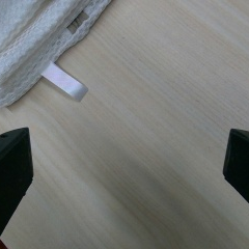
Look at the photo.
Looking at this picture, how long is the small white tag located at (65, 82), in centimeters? Approximately 3.4 cm.
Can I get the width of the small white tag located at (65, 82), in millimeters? Approximately 11 mm.
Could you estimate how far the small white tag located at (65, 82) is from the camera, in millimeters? 150 mm, roughly.
